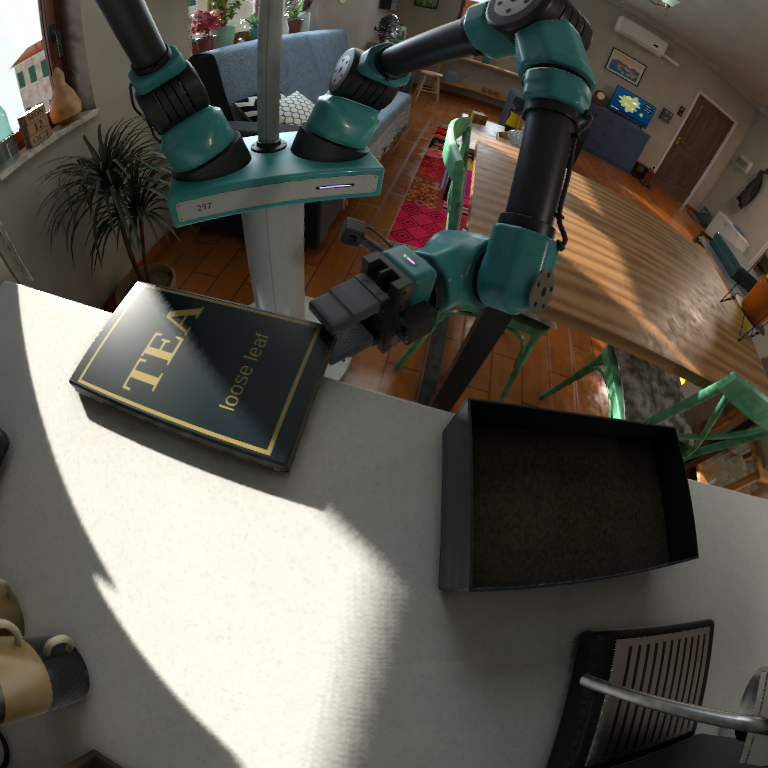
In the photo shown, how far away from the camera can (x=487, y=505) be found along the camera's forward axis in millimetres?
243

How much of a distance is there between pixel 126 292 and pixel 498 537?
1712mm

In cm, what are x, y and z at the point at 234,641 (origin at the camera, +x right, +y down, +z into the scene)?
(-10.4, 17.9, 18.8)

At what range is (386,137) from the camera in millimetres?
2052

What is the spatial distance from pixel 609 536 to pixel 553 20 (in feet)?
1.766

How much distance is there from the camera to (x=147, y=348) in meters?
0.273

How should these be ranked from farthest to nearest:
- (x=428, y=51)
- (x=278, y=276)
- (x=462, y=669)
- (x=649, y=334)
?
(x=278, y=276) → (x=649, y=334) → (x=428, y=51) → (x=462, y=669)

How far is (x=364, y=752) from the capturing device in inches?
6.14

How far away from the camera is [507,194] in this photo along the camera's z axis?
0.786 m

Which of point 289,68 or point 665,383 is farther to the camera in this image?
point 289,68

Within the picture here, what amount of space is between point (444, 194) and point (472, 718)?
2522mm

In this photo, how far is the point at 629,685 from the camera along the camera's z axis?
0.165 meters

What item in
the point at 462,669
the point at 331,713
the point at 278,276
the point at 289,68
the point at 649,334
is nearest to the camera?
the point at 331,713

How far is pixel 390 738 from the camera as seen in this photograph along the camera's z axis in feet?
0.540

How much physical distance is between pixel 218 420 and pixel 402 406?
5.98 inches

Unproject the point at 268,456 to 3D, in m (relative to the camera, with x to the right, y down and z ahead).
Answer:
(-0.084, 0.052, 0.246)

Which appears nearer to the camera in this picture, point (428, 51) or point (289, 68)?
point (428, 51)

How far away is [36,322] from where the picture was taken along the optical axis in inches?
11.12

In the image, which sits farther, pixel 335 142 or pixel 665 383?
pixel 665 383

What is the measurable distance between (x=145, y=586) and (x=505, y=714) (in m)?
0.289

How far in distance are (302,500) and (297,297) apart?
3.027 ft

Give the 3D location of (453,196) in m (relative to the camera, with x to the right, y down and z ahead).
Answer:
(0.160, -0.432, 0.736)

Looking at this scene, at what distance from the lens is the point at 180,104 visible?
1.486 ft
